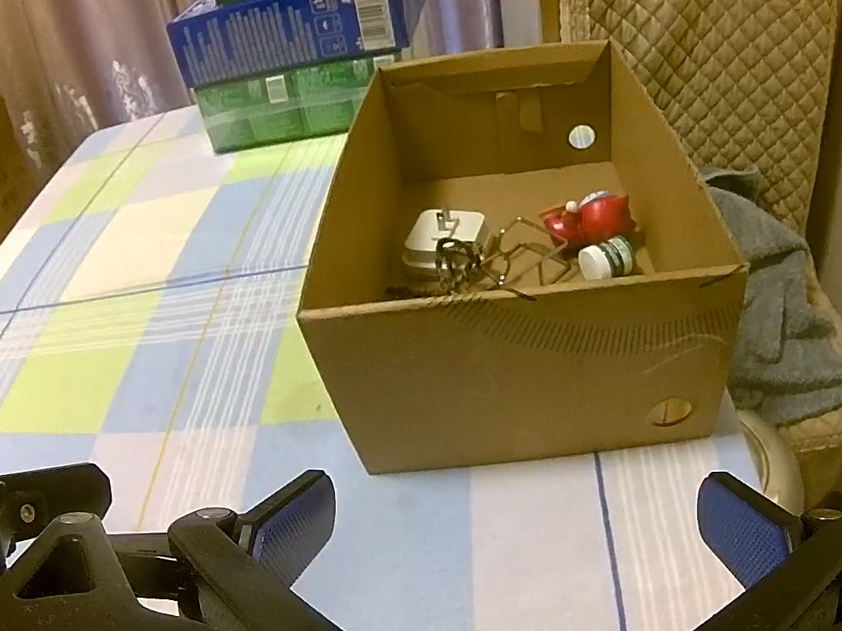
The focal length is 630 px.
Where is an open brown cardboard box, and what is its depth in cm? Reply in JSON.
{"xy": [518, 371], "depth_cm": 31.0}
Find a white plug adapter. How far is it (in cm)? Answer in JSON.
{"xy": [426, 234], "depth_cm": 48.5}
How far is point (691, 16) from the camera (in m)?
0.77
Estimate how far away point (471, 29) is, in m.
1.60
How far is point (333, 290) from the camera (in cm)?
33.8
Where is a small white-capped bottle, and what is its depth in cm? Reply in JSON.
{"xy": [603, 258], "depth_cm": 44.8}
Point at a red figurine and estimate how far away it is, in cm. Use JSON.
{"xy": [589, 218], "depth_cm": 46.4}
